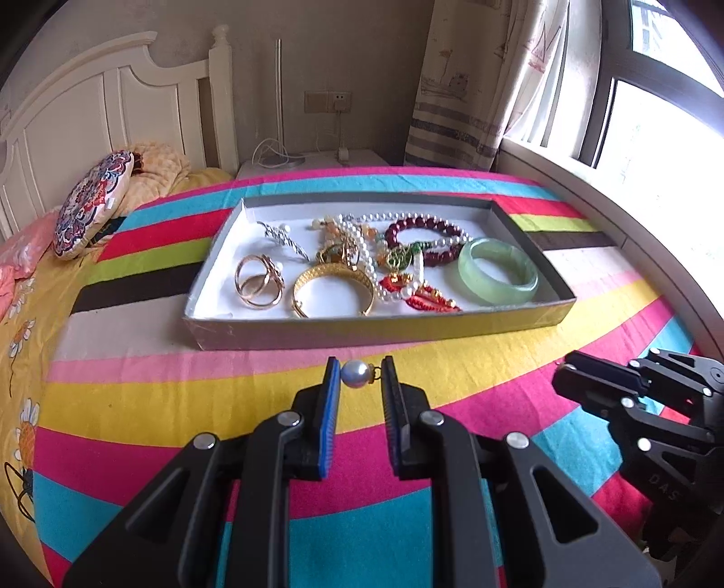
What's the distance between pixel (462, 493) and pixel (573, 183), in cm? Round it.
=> 63 cm
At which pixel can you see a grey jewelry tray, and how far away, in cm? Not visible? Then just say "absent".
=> (362, 332), 17 cm
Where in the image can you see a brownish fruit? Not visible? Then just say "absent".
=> absent
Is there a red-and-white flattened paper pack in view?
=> No
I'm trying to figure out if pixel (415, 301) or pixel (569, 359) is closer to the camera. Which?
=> Pixel (569, 359)
